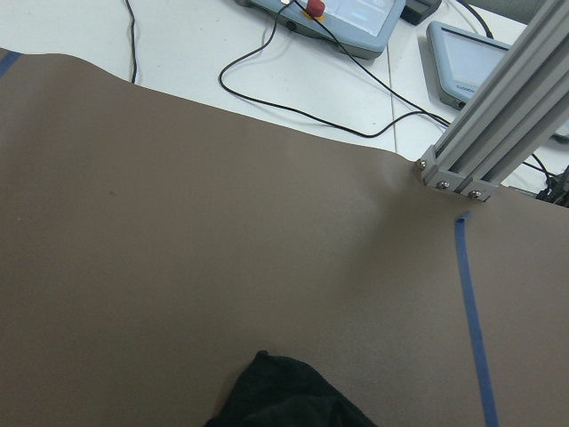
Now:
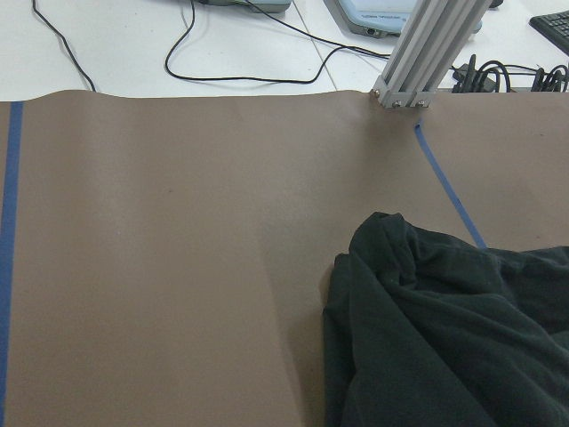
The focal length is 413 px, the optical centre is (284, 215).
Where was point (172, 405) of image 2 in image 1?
out of view
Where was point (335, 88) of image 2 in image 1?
[395, 152]
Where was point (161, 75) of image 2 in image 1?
[211, 82]
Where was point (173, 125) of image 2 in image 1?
[161, 125]
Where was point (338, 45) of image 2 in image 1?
[418, 109]
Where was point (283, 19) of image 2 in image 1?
[367, 66]
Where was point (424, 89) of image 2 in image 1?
[484, 178]
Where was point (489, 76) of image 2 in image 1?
out of view
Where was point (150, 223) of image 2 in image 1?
[64, 222]
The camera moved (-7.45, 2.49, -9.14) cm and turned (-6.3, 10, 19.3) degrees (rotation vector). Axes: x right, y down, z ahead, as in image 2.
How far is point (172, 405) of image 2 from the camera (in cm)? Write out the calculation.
In image 1: out of view, so can't triangulate
Estimated depth ~ 26.6 cm
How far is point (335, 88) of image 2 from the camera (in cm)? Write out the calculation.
In image 1: (395, 152)
Lens distortion: small
Without the rotation = (395, 152) rotated by (6.3, -10, -19.3) degrees = (289, 86)
Disparity in x = 289 - 335 = -46 px
Pixels from centre = 289 - 284 = 5 px
Depth = (focal length * move right - pixels from centre * move ahead) / disparity = (413 * (-7.45) - 5 * (-9.14)) / (-46) = (-3076.85 - (-45.7)) / (-46) = -3031.15 / (-46) = 65.9 cm
